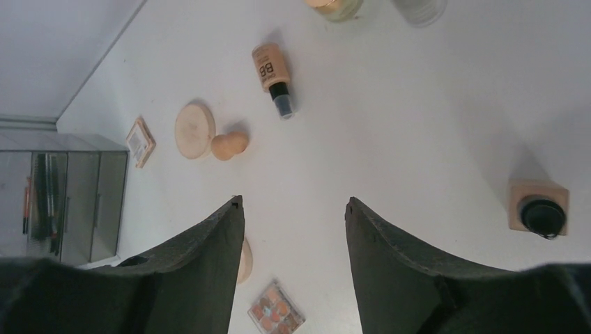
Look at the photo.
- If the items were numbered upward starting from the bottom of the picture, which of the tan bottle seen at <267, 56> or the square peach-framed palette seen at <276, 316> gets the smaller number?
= the square peach-framed palette
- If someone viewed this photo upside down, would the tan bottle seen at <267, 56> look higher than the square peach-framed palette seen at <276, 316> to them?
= no
